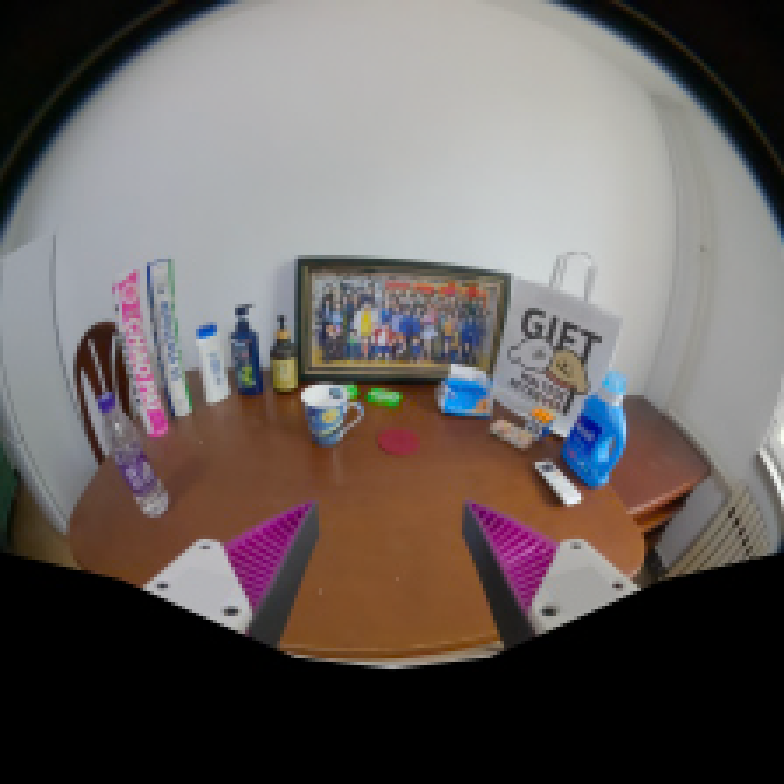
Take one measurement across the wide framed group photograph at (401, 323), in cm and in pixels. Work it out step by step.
Real size: about 32.3 cm
Edge pixels: (400, 378), (403, 263)
Apparent size = sqrt((403 - 400)^2 + (378 - 263)^2) = 115 px
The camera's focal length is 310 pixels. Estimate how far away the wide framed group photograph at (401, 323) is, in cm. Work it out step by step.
Depth = focal length * real size / apparent size = 310 * 32.3 / 115 = 87.1 cm
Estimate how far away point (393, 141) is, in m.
0.628
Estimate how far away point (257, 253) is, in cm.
73.6
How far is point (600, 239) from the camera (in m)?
0.815
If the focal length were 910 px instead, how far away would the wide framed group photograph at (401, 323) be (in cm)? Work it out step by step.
Depth = focal length * real size / apparent size = 910 * 32.3 / 115 = 255.6 cm
